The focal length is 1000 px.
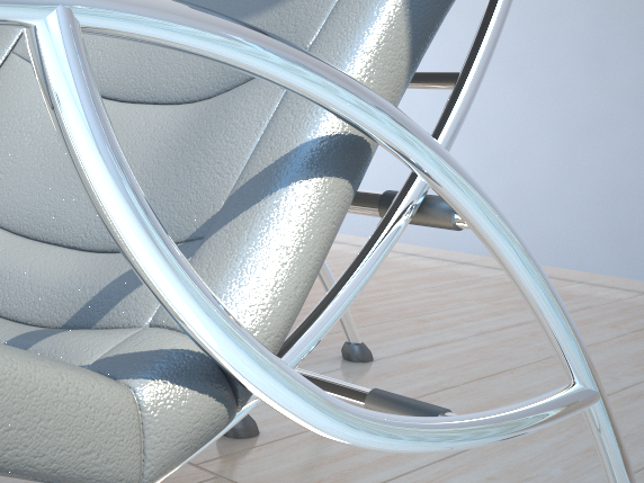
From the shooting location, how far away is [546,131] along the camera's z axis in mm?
3750

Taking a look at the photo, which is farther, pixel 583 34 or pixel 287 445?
pixel 583 34

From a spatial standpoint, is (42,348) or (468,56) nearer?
(42,348)

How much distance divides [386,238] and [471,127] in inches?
123

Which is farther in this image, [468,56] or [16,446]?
[468,56]

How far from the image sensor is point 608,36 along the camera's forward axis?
3565mm

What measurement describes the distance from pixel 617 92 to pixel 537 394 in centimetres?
171

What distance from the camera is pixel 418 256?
4.17m

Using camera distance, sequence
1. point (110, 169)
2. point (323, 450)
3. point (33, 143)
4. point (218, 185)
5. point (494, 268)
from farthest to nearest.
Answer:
point (494, 268) > point (323, 450) > point (33, 143) > point (218, 185) > point (110, 169)

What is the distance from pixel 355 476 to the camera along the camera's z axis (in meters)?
1.65

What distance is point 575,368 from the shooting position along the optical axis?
1.10 metres

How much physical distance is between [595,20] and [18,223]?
293 centimetres

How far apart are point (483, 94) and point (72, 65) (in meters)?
3.47

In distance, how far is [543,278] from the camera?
3.31 ft

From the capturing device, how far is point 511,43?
382 centimetres

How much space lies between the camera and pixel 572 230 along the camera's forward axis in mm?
3713

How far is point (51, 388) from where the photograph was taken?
2.09 ft

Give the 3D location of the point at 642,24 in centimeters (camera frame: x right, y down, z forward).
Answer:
(110, -75, 348)

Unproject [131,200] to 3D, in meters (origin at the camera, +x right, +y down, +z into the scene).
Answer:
(-0.12, -0.02, 0.61)

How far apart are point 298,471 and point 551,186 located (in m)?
2.35

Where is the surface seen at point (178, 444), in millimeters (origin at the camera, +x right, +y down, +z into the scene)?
(-104, 146, 721)

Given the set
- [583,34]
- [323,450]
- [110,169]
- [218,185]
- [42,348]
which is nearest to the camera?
[110,169]

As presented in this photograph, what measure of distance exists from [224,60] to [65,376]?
235mm
